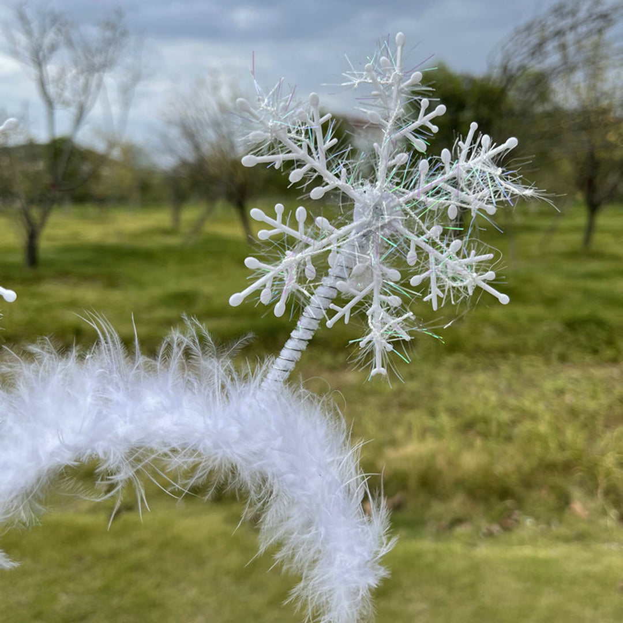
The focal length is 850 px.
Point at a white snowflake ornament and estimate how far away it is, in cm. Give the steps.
Pixel: (379, 211)
Edge pixels: (284, 379), (404, 37)
Span in pixels = sqrt((404 - 284)^2 + (379 - 37)^2) = 362 px
Real span ≈ 11.5 cm
Distance from the camera = focal length * real span / span in pixels = 850 * 11.5 / 362 = 27.0 cm
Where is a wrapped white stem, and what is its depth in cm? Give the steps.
Pixel: (308, 322)
Edge pixels: (270, 387), (348, 254)
Span in pixels = sqrt((348 - 270)^2 + (387 - 254)^2) = 154 px
Real span ≈ 5.0 cm
Distance from the camera = focal length * real span / span in pixels = 850 * 5.0 / 154 = 27.6 cm
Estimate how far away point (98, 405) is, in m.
0.261
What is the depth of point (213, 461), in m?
0.261
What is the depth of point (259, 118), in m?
0.250
